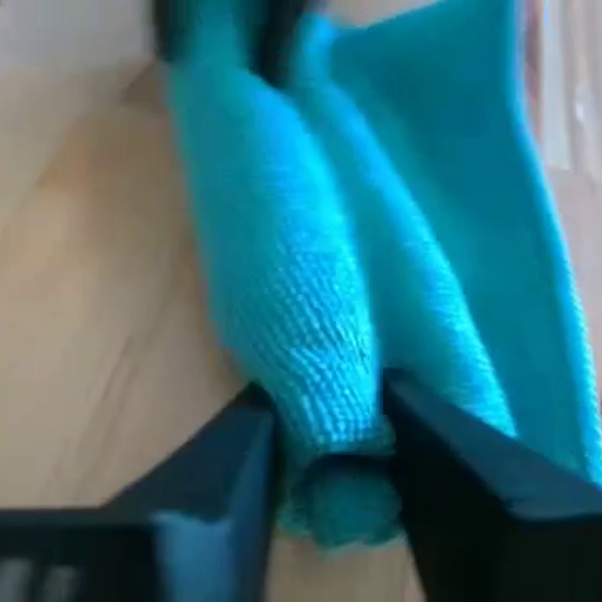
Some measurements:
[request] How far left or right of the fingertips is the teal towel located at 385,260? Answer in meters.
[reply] right: 0.012 meters
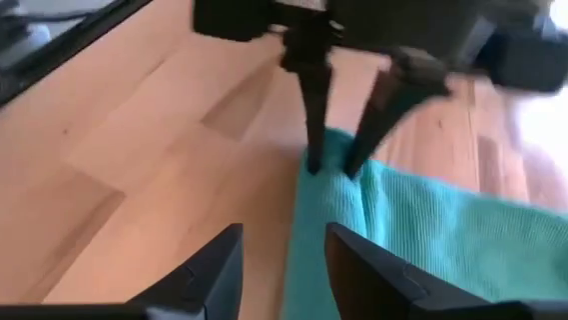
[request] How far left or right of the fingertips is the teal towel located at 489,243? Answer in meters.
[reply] right: 0.148 meters
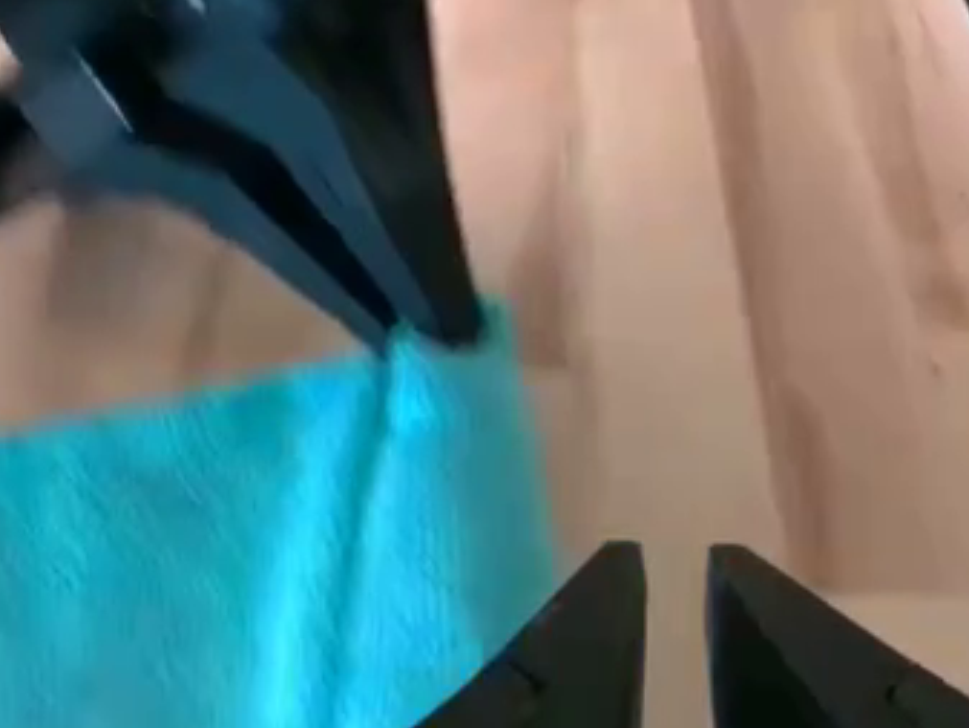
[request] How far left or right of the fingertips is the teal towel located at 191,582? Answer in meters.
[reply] left: 0.091 meters
